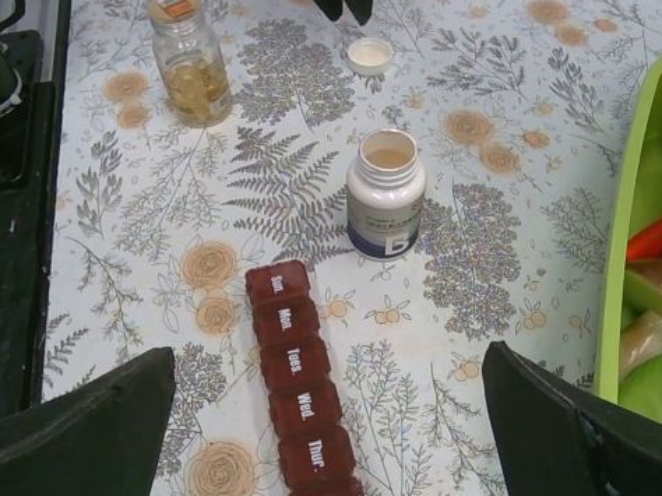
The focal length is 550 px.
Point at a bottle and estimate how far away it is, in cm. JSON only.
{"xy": [186, 42], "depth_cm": 39.6}
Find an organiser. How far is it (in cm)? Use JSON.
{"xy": [316, 458], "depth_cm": 29.7}
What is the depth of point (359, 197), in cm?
33.6
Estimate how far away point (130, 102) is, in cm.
47.9
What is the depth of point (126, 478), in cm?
11.6
